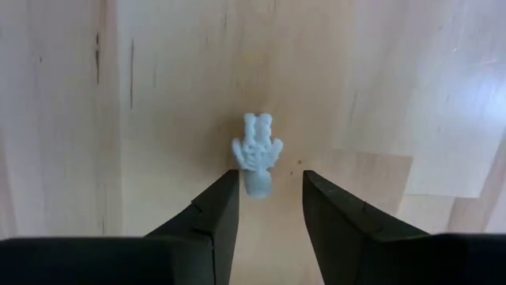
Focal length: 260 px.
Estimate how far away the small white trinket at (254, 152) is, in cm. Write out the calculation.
Physical span ≈ 3.3 cm
Endpoints: (245, 188), (265, 113)
Apparent span = √((265 − 245)² + (188 − 113)²) = 78 px
Distance = focal length × physical span / apparent span = 260 × 3.3 / 78 = 11.0 cm
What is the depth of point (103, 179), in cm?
11.2
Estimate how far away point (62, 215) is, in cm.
11.4
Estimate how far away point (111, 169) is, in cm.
11.1
